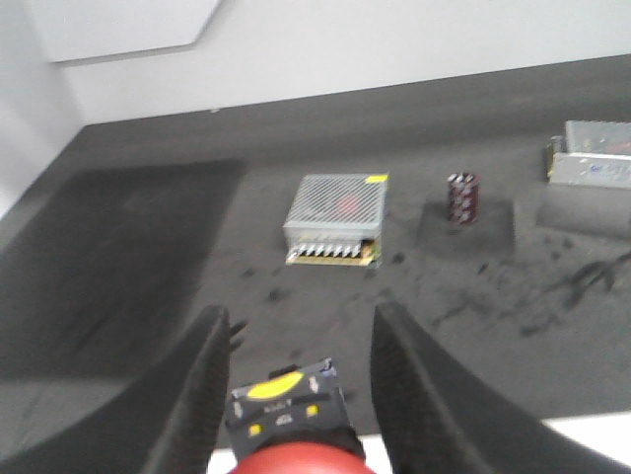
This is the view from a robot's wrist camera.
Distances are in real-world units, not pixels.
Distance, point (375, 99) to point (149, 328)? Approximately 61.0 cm.
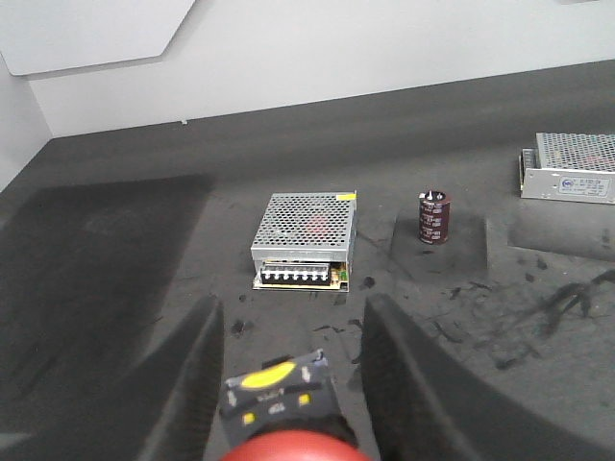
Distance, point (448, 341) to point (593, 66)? Approximately 76.4 cm.
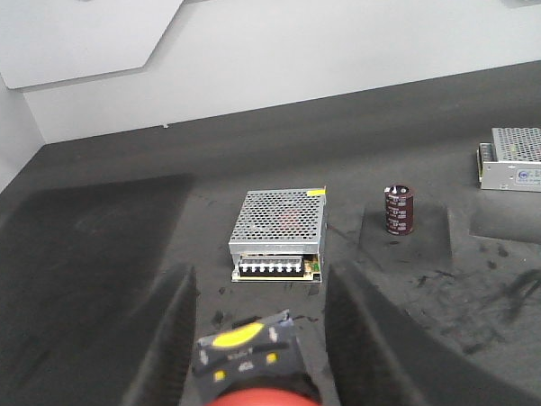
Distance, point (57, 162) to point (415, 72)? Approximately 73.1 cm.
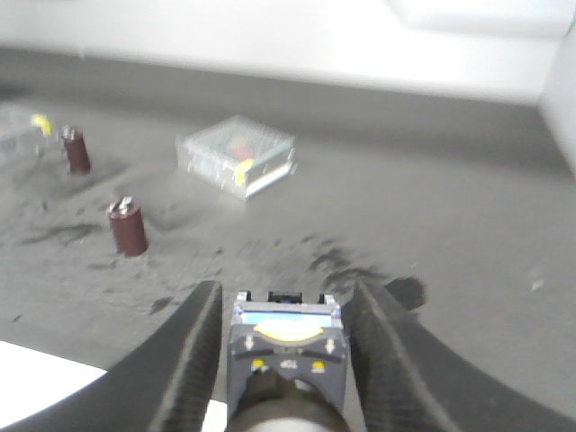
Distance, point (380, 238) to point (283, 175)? Approximately 16.5 cm.
